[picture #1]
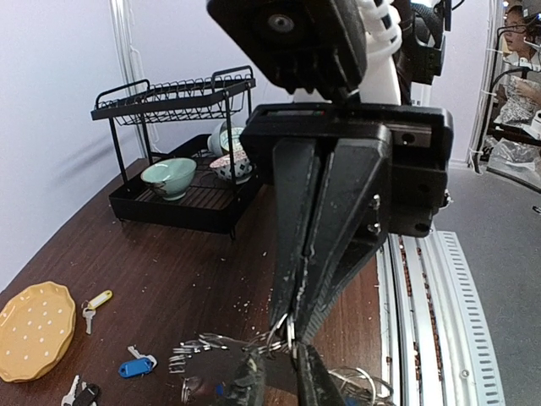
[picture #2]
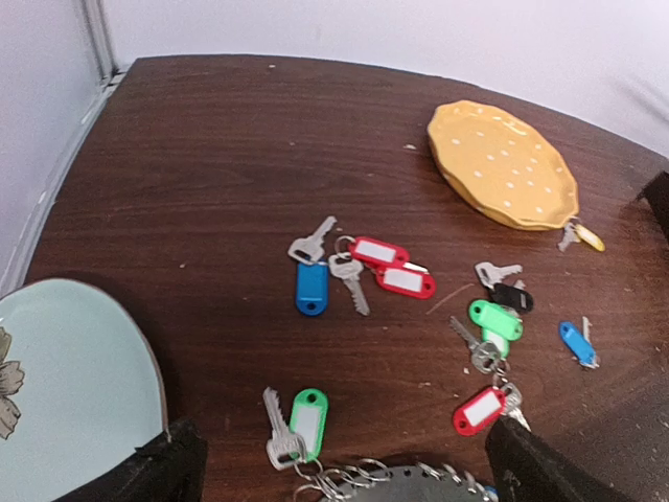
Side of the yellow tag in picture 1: left.
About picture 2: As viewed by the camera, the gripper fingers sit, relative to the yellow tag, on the left.
